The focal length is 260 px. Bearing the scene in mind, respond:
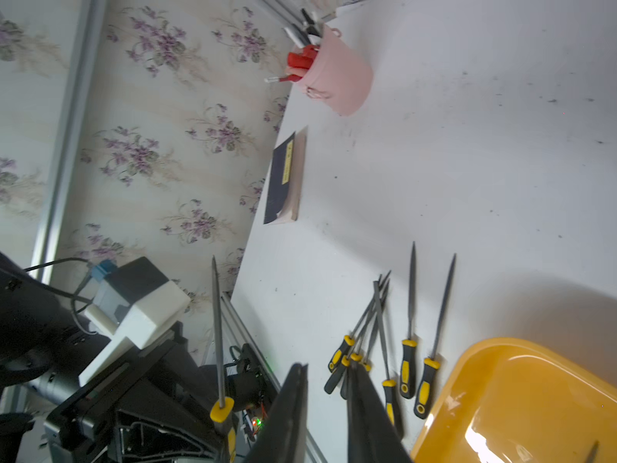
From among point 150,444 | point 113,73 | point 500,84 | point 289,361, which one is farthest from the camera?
point 113,73

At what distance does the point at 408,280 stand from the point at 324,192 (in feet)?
0.75

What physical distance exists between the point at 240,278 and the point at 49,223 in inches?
15.26

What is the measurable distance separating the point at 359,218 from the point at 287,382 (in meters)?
0.35

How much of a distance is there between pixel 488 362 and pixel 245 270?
1.875 ft

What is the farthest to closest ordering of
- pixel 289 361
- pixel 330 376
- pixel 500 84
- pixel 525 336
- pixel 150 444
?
1. pixel 289 361
2. pixel 330 376
3. pixel 500 84
4. pixel 525 336
5. pixel 150 444

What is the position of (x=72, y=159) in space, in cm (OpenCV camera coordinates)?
(-44.7, -12.7, 51.7)

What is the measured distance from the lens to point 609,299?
0.638 ft

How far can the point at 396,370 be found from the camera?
1.063ft

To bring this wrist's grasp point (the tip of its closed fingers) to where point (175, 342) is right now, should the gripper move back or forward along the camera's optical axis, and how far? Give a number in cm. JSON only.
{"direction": "forward", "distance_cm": 13.2}

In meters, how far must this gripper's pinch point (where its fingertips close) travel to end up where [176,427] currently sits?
0.16

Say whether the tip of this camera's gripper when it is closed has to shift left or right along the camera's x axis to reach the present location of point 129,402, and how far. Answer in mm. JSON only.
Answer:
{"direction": "left", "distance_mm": 128}

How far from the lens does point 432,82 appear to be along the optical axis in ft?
1.15

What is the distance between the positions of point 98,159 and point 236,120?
12.03 inches

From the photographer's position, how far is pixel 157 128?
603 millimetres

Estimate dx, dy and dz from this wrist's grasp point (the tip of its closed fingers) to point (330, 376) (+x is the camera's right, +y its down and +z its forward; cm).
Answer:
(2.7, 14.8, 28.6)

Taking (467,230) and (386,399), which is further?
(386,399)

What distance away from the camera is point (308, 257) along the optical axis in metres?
0.50

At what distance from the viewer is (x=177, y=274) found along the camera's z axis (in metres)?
0.71

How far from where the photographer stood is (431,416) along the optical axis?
22.6cm

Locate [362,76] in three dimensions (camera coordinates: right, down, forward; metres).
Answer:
(0.092, -0.244, 0.433)

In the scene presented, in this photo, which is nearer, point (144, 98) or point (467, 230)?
point (467, 230)

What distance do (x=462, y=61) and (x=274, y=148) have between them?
1.555 feet

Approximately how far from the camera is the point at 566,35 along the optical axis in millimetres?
244

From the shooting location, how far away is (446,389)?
0.22 m

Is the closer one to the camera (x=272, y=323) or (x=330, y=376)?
(x=330, y=376)

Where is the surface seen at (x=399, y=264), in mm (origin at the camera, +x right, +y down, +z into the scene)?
(123, 41, 344)
